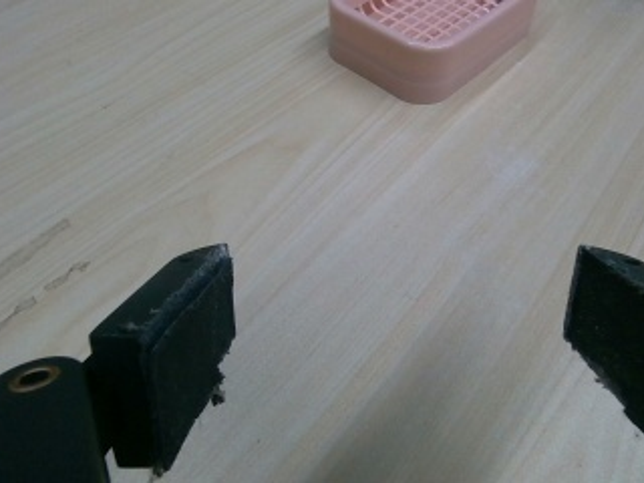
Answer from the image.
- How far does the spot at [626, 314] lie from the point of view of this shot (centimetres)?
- 7.7cm
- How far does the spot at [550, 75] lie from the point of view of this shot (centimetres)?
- 25.3cm
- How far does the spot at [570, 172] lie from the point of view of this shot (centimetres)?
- 21.3cm
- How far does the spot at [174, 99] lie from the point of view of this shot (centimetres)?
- 25.9cm
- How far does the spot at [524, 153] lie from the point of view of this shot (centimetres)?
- 22.1cm
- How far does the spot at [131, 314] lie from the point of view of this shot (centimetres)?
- 7.0cm
